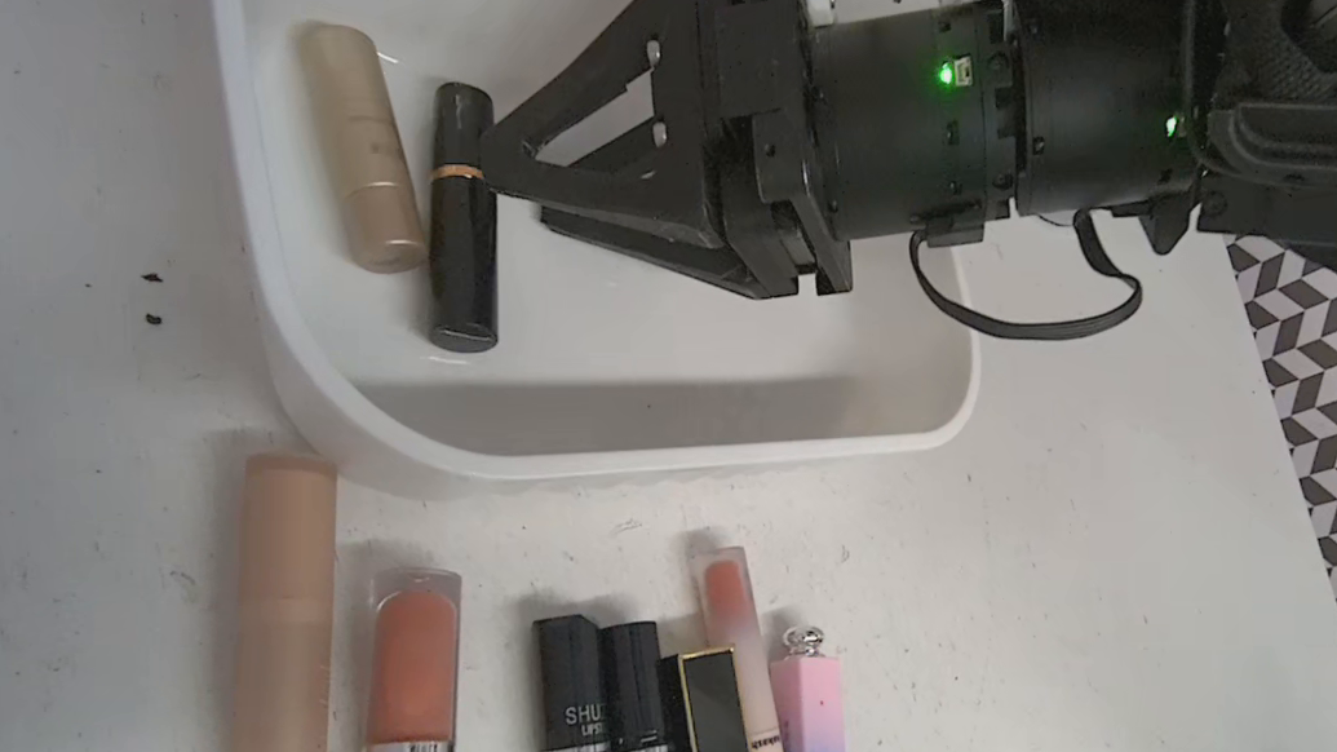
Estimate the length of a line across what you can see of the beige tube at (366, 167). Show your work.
True size: about 7.7 cm
Endpoints: (329, 25), (394, 271)
Size in pixels = sqrt((394 - 329)^2 + (271 - 25)^2) = 254 px
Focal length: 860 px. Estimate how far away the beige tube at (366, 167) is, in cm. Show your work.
Distance = focal length * true size / size in pixels = 860 * 7.7 / 254 = 26.1 cm
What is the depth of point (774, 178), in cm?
22.9
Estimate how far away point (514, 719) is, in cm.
27.0
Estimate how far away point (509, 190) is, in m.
0.269
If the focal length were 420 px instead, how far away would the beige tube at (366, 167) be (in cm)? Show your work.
Distance = focal length * true size / size in pixels = 420 * 7.7 / 254 = 12.7 cm
